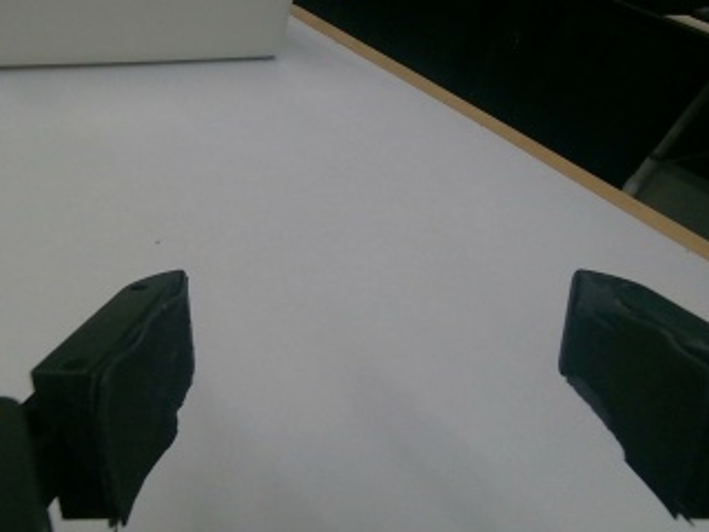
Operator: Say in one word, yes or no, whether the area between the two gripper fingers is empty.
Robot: Yes
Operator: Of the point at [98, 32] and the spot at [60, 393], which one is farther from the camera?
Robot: The point at [98, 32]
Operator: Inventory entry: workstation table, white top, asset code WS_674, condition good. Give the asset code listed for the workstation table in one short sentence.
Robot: The asset code is WS_674.
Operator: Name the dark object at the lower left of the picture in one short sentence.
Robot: It is one of the gripper's fingers.
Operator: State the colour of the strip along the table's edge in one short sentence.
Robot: The strip along the table's edge is light brown.
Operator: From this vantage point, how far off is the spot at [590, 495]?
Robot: 7.4 in
